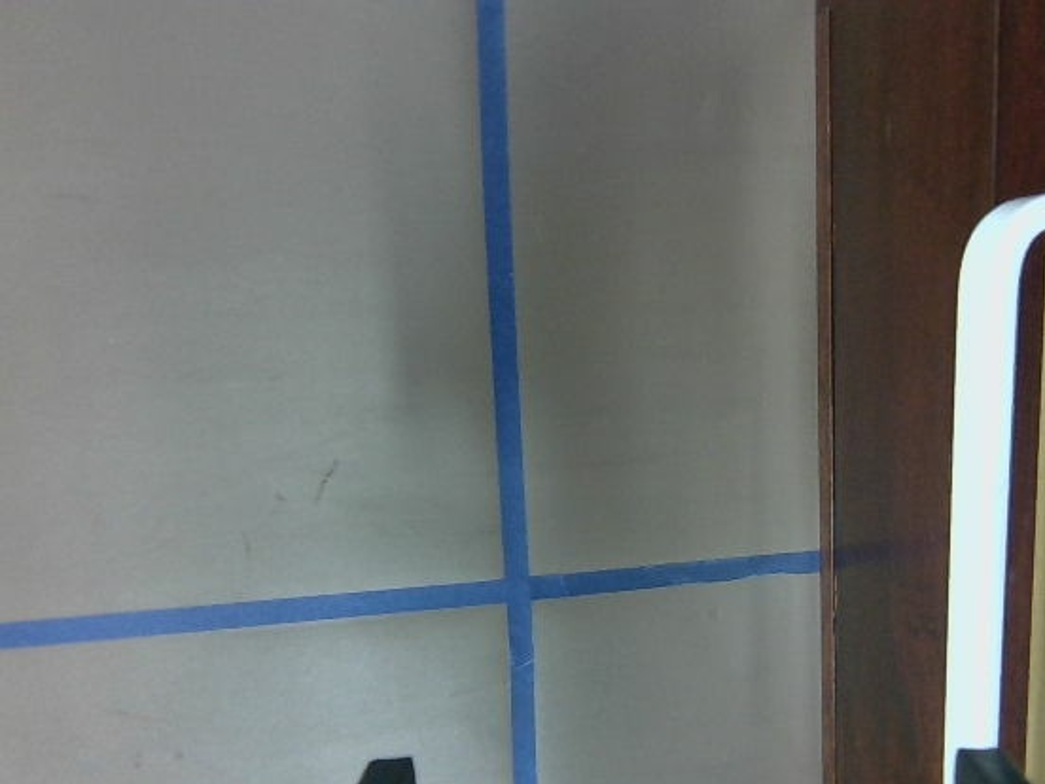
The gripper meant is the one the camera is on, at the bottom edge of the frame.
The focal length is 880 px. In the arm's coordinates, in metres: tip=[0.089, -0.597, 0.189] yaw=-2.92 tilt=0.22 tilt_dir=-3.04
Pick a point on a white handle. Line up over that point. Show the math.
White handle: at (987, 320)
Going straight down, the gripper lands at: (537, 534)
Gap right in the picture ≈ 0.085 m
Gap up in the picture ≈ 0.080 m
Picture right, in the arm's axes = (cos(yaw), sin(yaw)) = (cos(-2.92), sin(-2.92)) = (-0.976, -0.220)
Picture up, in the arm's axes = (-sin(yaw), cos(yaw)) = (0.220, -0.976)
Move = gap right × picture right + gap up × picture up = 0.085 × (-0.976, -0.220) + 0.080 × (0.220, -0.976) = (-0.065, -0.097) m
Goal = tip + move = (0.089, -0.597) + (-0.065, -0.097) = (0.024, -0.694) m
Length of the move = √((-0.065)² + (-0.097)²) = 0.117 m
Lined up before moving (within 0.02 m)? 0.117 ≥ 0.02, so no
